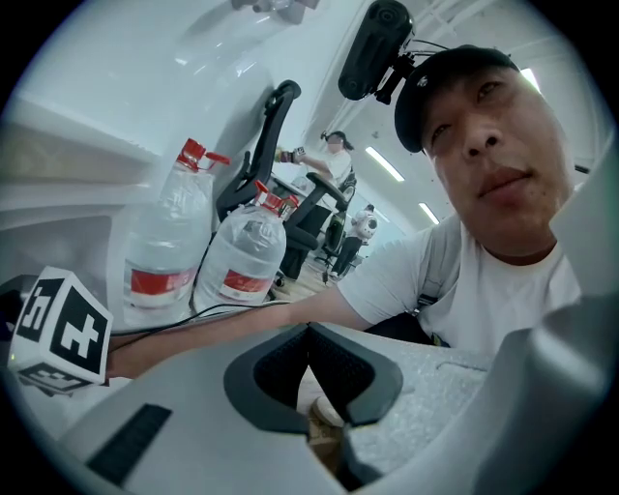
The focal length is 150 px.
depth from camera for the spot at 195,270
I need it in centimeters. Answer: 33.4 centimeters
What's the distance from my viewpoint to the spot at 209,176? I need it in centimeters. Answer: 28.0 centimeters
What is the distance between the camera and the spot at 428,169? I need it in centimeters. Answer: 272.2 centimeters
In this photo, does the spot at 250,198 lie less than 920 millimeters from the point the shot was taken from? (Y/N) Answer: Y
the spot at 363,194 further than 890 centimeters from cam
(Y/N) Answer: N
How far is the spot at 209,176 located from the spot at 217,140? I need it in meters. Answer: 0.432 meters
